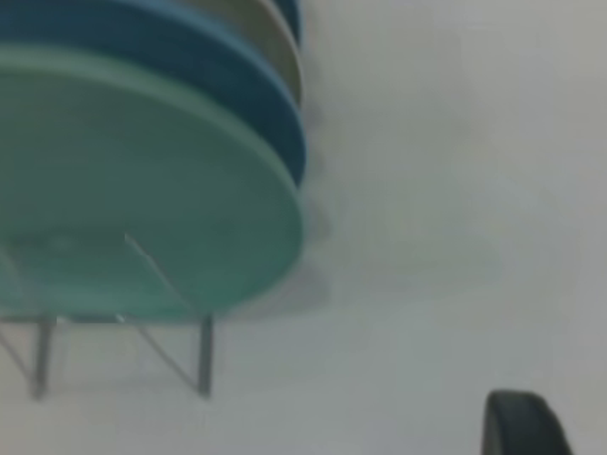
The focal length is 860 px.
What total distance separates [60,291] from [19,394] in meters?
0.062

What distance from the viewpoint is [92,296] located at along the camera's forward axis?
43.1 centimetres

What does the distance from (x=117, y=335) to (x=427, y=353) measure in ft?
0.533

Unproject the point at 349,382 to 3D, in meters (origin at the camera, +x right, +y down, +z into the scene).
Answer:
(0.023, 0.078, 0.436)

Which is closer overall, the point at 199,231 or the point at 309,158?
the point at 199,231

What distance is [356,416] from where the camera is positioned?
0.427 meters

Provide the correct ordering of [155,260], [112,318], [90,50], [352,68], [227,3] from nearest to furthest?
1. [90,50]
2. [227,3]
3. [155,260]
4. [112,318]
5. [352,68]

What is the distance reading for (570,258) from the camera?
464mm

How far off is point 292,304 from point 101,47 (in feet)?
0.671

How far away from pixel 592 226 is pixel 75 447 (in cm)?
29.5

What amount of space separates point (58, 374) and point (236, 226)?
0.145 meters

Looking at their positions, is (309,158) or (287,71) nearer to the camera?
(287,71)

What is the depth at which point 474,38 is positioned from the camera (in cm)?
54.3

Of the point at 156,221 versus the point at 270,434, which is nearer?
the point at 156,221

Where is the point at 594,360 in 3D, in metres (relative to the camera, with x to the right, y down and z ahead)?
(0.146, 0.067, 0.435)

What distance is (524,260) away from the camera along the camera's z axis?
46.5 centimetres

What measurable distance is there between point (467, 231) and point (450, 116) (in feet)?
0.259

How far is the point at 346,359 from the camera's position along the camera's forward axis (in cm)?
44.2

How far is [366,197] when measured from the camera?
19.28 inches

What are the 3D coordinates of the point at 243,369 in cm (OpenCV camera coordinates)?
(-3.1, 7.3, 44.2)

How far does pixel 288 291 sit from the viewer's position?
18.22 inches

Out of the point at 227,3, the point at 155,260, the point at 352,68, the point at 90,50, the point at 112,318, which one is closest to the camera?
the point at 90,50

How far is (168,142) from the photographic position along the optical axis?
0.320 meters
